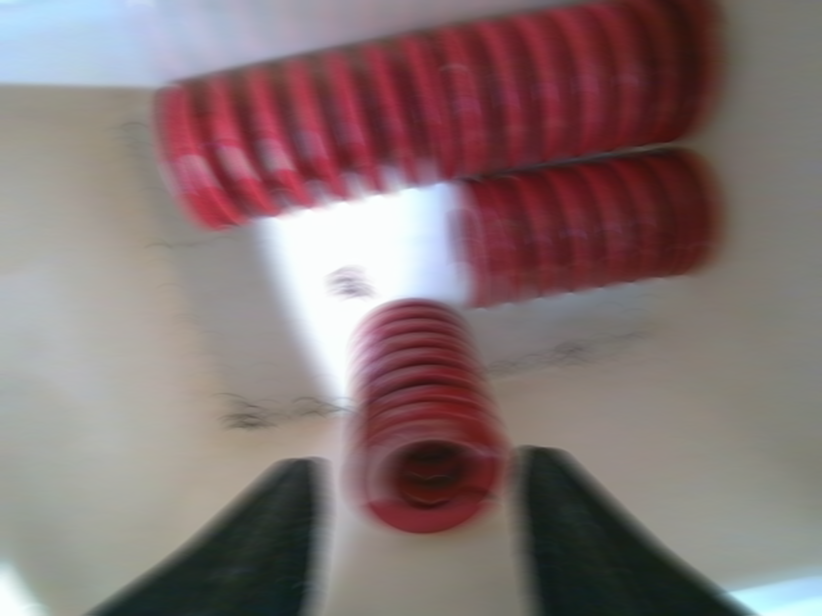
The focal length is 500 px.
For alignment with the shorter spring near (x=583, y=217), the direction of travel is right.
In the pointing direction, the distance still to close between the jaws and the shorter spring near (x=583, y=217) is 3.0 cm.
